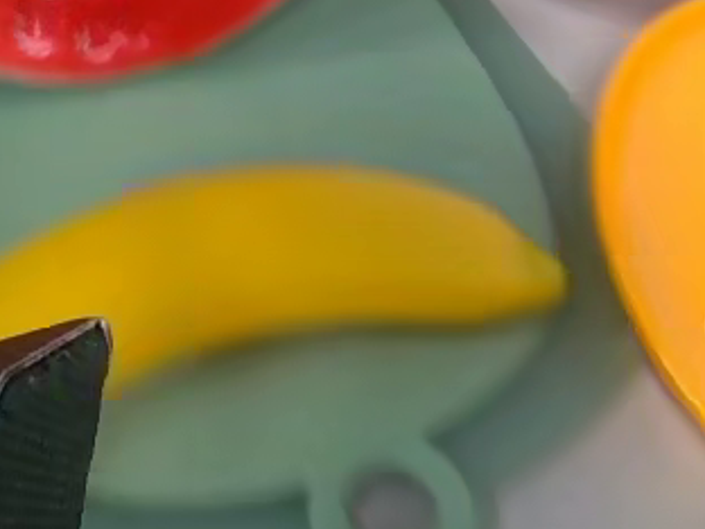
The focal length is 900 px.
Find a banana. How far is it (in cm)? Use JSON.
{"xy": [215, 258], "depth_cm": 17.1}
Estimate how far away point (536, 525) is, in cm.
18.2
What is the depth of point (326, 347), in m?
0.20
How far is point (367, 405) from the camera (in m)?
0.19
